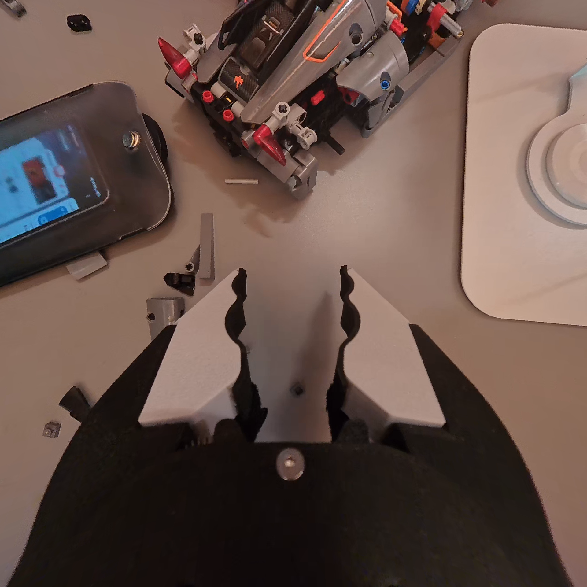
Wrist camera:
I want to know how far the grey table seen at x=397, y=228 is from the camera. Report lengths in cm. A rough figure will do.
18 centimetres
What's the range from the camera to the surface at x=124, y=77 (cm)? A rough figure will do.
19 centimetres
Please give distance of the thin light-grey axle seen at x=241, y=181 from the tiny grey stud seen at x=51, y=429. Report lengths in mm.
213 millimetres
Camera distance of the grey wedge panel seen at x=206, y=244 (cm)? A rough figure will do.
17 centimetres
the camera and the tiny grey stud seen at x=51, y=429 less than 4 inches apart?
no
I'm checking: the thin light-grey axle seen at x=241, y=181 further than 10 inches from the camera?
no
